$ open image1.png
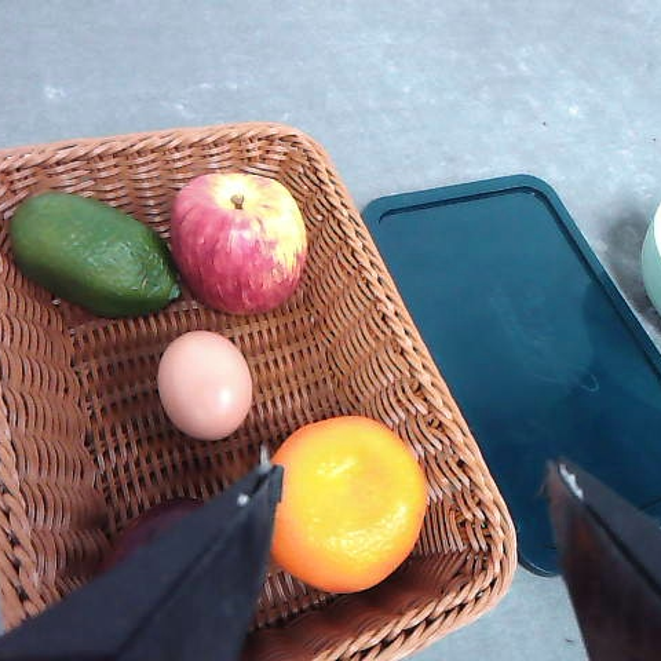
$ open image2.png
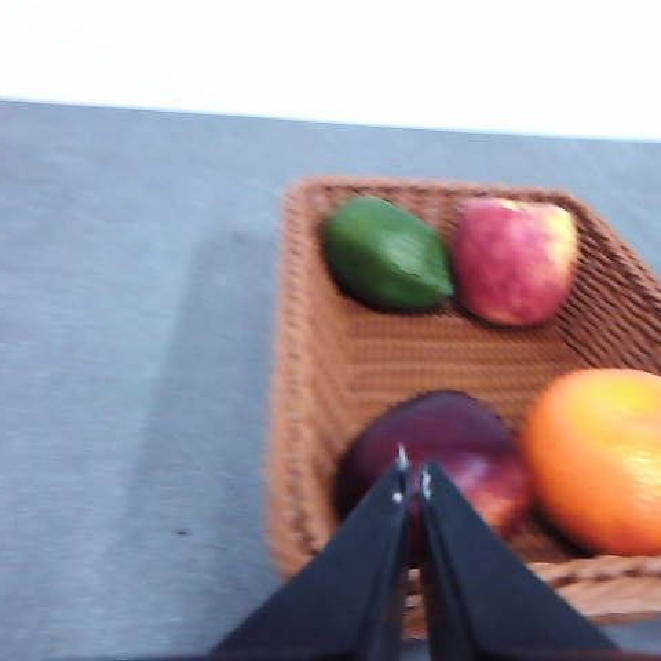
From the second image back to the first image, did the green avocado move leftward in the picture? yes
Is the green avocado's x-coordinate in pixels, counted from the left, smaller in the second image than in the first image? no
